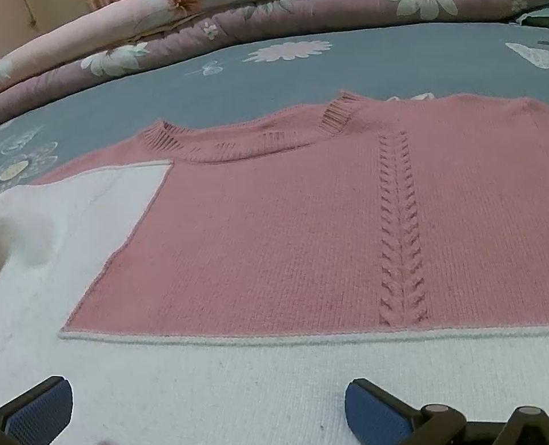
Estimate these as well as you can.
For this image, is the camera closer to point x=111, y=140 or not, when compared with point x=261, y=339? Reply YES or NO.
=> NO
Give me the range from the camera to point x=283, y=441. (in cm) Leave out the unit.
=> 13.4
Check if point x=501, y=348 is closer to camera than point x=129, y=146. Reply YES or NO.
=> YES
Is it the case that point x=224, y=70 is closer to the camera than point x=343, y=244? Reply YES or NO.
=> NO
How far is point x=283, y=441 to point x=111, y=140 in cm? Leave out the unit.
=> 45.8
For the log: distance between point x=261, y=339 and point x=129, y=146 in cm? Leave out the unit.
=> 30.1
